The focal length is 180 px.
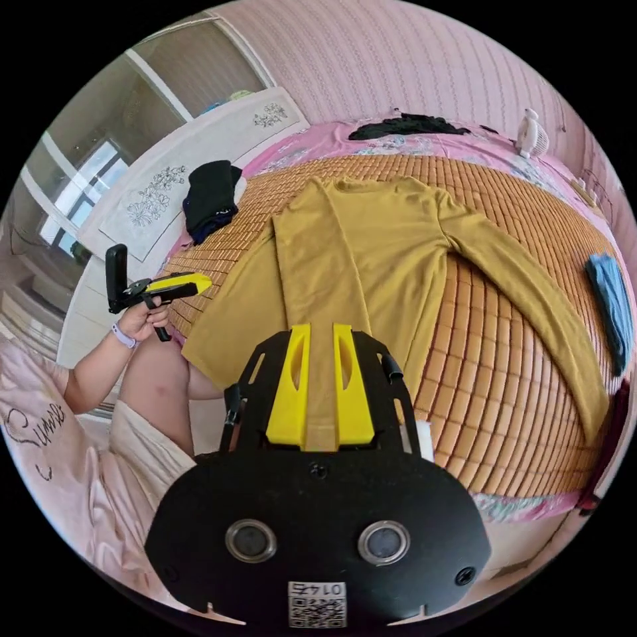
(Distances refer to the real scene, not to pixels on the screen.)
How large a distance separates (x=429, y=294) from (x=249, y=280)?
1.250 feet

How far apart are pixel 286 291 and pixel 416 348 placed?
255 mm

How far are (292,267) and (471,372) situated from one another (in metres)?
0.377

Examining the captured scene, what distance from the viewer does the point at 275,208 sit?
53.8 cm

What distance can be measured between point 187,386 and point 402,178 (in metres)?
0.815

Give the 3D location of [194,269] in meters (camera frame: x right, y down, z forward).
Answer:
(-0.463, -0.203, 0.577)

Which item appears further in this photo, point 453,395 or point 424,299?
point 424,299

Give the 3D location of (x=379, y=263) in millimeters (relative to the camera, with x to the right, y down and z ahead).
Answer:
(111, -113, 323)

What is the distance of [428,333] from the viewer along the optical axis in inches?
9.60

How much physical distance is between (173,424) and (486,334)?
2.070 feet

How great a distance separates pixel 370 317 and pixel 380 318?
0.052 ft

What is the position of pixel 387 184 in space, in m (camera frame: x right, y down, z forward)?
(0.182, -0.377, 0.400)

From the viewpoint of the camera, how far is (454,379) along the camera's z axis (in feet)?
0.680

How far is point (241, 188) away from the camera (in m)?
0.705

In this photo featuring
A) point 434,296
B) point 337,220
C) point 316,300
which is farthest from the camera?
point 337,220

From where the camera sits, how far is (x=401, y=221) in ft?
1.146

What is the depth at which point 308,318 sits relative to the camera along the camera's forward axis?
31.9cm

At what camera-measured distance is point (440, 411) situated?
198 mm

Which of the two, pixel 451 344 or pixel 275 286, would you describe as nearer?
pixel 451 344

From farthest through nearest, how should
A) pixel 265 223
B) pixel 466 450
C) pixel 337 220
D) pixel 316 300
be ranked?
pixel 265 223
pixel 337 220
pixel 316 300
pixel 466 450

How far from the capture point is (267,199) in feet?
1.970

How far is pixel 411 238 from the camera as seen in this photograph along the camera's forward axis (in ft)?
1.057

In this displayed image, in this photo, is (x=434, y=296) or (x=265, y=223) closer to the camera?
(x=434, y=296)
